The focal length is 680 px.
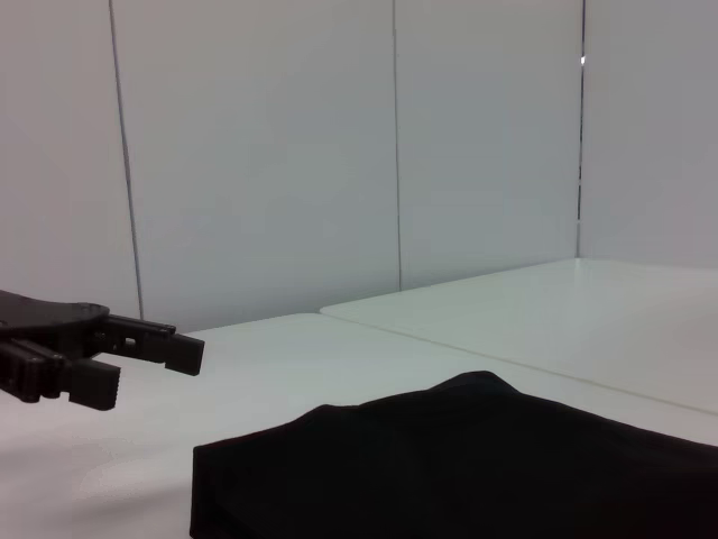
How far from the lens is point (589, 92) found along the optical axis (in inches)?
46.28

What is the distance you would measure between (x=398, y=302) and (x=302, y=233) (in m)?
0.16

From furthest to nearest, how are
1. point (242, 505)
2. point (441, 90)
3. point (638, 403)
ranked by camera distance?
point (441, 90), point (638, 403), point (242, 505)

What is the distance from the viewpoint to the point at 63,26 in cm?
74.7

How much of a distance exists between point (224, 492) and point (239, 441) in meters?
0.07

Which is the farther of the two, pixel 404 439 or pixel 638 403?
pixel 638 403

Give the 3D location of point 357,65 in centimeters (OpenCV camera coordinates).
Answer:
(-1.2, -28.8, 95.2)

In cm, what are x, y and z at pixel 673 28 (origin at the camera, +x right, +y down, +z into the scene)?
(47.1, -37.2, 105.0)

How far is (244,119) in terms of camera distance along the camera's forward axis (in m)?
0.87

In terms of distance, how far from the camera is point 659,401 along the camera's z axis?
522 millimetres

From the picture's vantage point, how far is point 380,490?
0.39 metres

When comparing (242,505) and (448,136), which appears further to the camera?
(448,136)

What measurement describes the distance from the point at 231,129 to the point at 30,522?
58.3 centimetres

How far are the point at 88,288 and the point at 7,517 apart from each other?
1.455ft

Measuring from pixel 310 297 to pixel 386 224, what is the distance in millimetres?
163

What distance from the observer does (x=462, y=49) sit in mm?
1047

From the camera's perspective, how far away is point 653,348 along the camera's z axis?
66.8cm

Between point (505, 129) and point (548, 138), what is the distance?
9.8 cm

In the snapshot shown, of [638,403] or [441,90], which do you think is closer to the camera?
[638,403]

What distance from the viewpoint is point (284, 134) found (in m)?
0.91

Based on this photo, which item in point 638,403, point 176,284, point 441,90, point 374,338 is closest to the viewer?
point 638,403

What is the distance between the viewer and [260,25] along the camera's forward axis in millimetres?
869

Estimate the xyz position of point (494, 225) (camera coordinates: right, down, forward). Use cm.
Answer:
(21.3, -7.8, 112.7)
